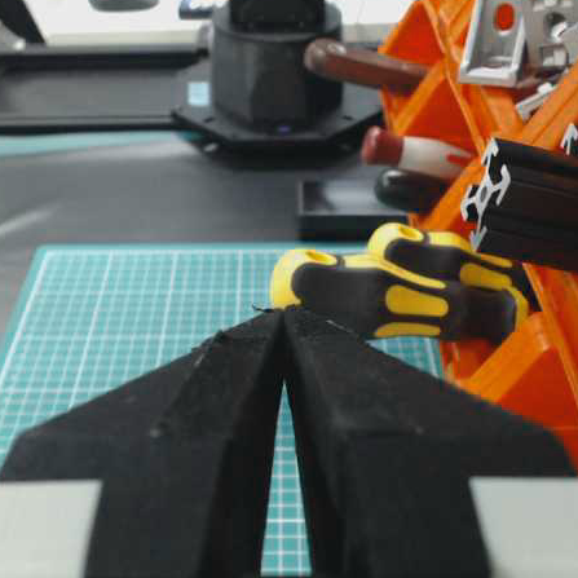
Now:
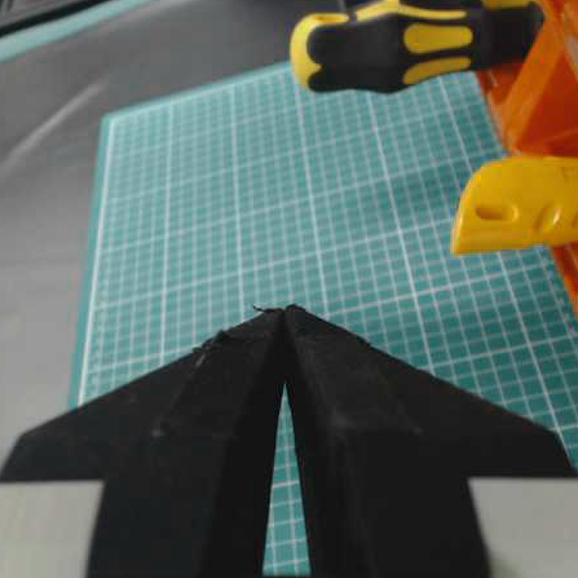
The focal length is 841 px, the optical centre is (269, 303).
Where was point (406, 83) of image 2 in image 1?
[376, 335]
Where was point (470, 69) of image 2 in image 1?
[437, 337]
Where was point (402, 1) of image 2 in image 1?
[387, 258]
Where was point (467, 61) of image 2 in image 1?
[437, 330]
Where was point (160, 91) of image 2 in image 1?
[104, 237]
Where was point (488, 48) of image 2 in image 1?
[458, 322]
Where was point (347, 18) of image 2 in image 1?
[335, 261]
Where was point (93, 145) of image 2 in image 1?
[21, 273]
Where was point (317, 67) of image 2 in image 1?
[297, 301]
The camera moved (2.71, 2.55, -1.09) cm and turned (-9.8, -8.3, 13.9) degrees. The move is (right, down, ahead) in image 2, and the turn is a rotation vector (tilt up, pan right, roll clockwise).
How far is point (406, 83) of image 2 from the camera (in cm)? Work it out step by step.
In image 1: (376, 335)
Lens distortion: small
Without the rotation = (376, 335) rotated by (9.8, 8.3, -13.9) degrees = (491, 147)
Shift in x = 491 − 406 = 85 px
Pixels from centre = 491 − 269 = 222 px
Depth = (focal length × move right − pixels from centre × move ahead) / shift = (841 × 2.71 − 222 × (-1.09)) / 85 = (2279.11 − (-241.98)) / 85 = 2521.09 / 85 = 29.7 cm
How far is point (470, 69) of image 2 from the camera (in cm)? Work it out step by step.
In image 1: (437, 337)
Lens distortion: small
Without the rotation = (437, 337) rotated by (9.8, 8.3, -13.9) degrees = (556, 133)
Shift in x = 556 − 470 = 86 px
Pixels from centre = 556 − 269 = 287 px
Depth = (focal length × move right − pixels from centre × move ahead) / shift = (841 × 2.71 − 287 × (-1.09)) / 86 = (2279.11 − (-312.83)) / 86 = 2591.94 / 86 = 30.1 cm
